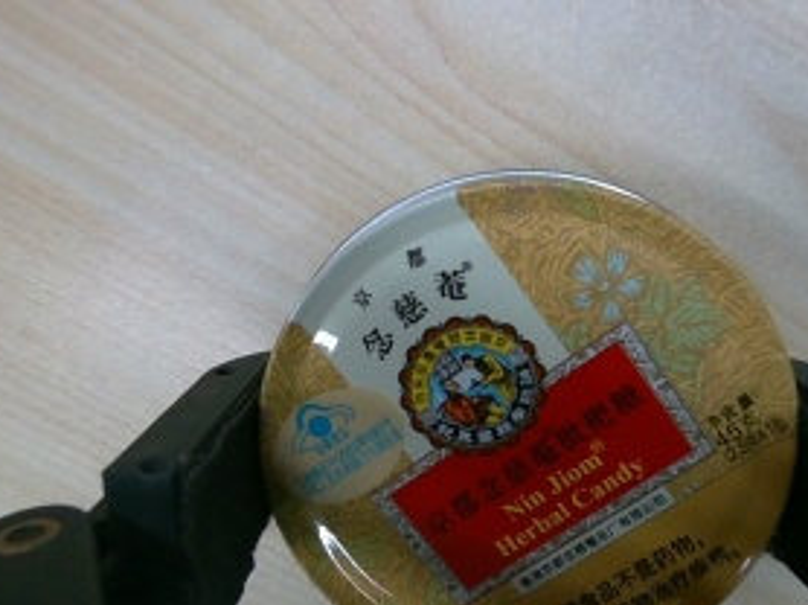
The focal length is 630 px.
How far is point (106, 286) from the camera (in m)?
0.113
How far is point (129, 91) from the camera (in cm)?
10.5
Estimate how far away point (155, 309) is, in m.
0.113
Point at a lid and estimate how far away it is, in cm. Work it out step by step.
Pixel: (530, 402)
Edge pixels: (265, 424), (794, 424)
Size in the image = 794 - 265 = 529 px
Real size ≈ 6.1 cm
Distance from the camera = focal length * real size / size in the image = 630 * 6.1 / 529 = 7.3 cm
